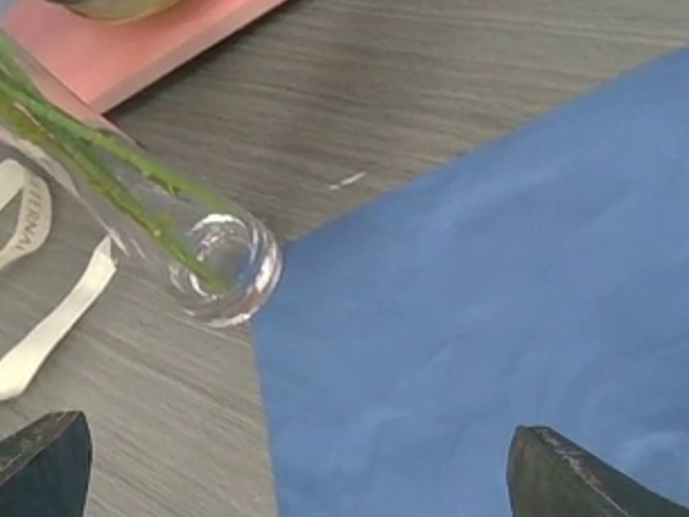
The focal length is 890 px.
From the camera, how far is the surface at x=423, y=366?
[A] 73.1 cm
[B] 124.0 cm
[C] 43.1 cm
[C] 43.1 cm
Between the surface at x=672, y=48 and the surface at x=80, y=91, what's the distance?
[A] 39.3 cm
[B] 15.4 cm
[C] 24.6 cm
[A] 39.3 cm
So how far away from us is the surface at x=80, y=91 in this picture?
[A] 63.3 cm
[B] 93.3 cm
[A] 63.3 cm
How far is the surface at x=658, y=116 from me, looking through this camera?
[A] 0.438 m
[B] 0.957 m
[A] 0.438 m
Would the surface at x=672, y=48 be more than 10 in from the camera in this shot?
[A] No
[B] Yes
[B] Yes
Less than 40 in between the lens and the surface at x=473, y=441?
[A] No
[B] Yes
[B] Yes
